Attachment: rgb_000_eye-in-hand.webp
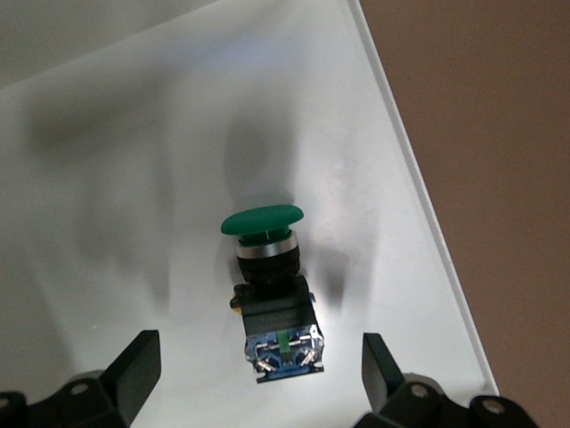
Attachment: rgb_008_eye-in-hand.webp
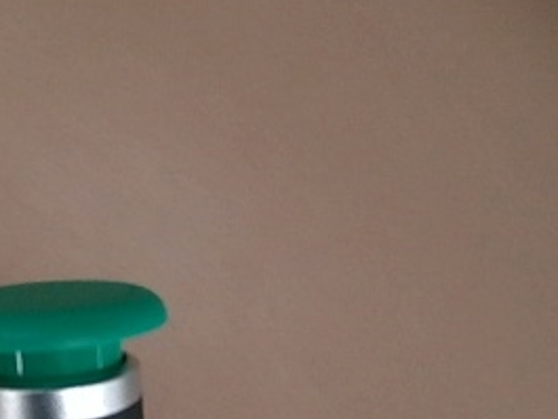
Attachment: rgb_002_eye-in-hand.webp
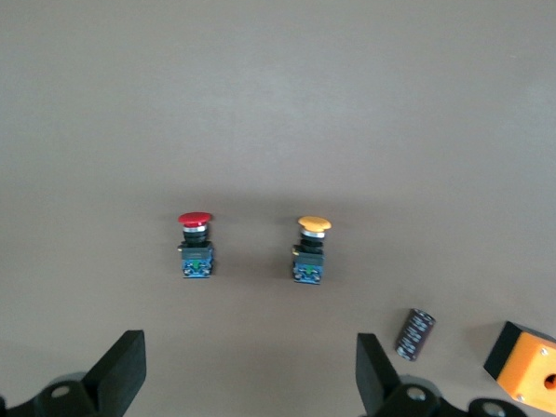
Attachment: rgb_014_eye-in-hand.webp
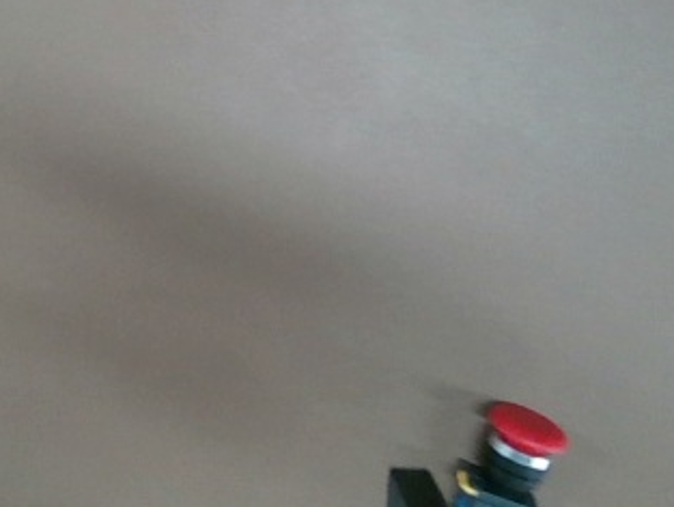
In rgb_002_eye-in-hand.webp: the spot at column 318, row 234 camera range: 43.4 cm.
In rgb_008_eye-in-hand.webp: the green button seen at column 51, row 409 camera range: 12.0 cm.
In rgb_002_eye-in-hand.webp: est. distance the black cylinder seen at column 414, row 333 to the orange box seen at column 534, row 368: 13.7 cm.
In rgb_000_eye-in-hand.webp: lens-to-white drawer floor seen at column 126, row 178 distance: 17.9 cm.
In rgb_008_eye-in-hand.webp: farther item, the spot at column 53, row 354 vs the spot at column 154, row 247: The spot at column 154, row 247.
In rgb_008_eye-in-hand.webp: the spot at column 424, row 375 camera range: 41.6 cm.
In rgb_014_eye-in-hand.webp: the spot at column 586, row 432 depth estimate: 45.8 cm.
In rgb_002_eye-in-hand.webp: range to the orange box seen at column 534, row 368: 42.3 cm.
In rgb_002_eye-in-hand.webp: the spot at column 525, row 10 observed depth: 41.5 cm.
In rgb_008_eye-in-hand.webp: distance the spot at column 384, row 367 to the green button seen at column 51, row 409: 30.5 cm.
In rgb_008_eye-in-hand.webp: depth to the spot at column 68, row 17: 36.3 cm.
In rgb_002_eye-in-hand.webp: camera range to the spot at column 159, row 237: 46.0 cm.
